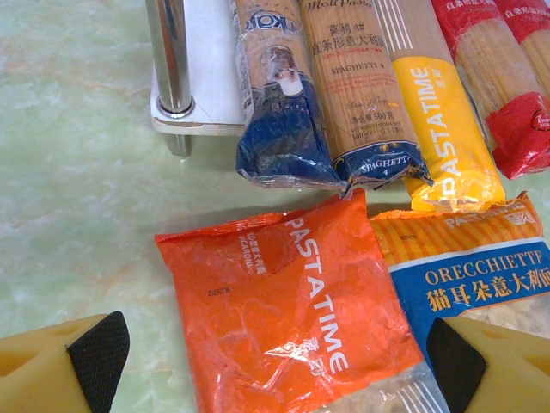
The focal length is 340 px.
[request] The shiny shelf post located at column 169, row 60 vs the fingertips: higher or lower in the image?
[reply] higher
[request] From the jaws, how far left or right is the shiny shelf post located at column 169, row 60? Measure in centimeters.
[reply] 7.6 cm left
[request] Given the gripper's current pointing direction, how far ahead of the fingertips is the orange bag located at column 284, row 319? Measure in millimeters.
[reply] 99 mm
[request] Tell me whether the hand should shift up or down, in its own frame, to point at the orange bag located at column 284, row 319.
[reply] down
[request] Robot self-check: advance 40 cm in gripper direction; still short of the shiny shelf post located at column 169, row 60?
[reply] no
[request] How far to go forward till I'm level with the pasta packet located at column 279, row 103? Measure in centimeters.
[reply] 18.9 cm
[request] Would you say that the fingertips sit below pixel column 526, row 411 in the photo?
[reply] no
